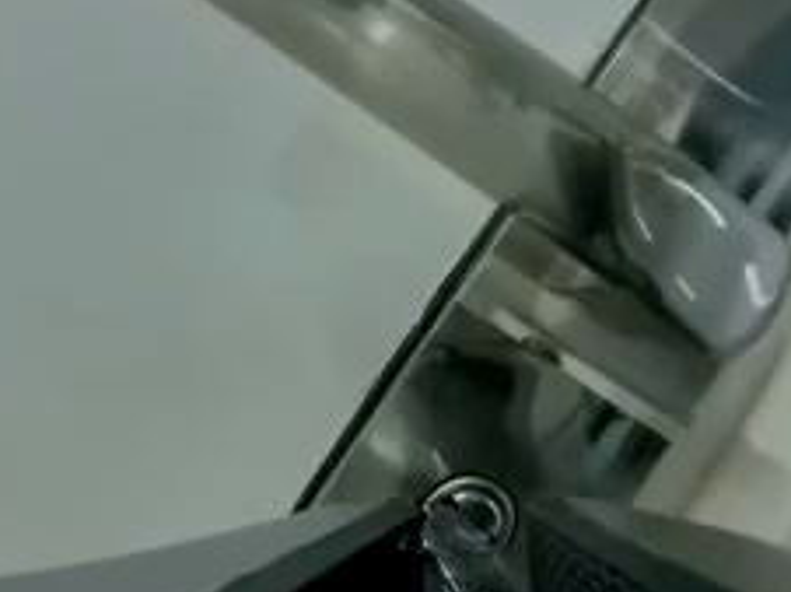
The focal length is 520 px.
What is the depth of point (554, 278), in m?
0.123
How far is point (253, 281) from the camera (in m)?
0.135
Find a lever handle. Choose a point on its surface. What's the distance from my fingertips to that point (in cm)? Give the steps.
Where the fingertips would meet: at (437, 489), depth ≈ 10.7 cm
Lever handle: at (414, 54), depth ≈ 7.2 cm
Forward = object depth − fingertip depth = 7.2 − 10.7 = -3.5 cm
Right of the fingertips ≈ -0.1 cm
Down from the fingertips ≈ -8.0 cm
Distance = √(forward² + right² + down²) = √((-3.5)² + (-0.1)² + (-8.0)²) = 8.7 cm
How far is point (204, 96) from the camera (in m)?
0.139
